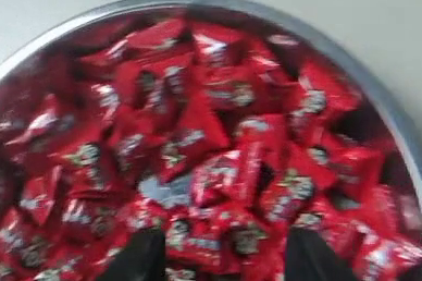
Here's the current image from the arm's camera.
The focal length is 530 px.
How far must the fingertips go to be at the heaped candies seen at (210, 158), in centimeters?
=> roughly 13.7 cm
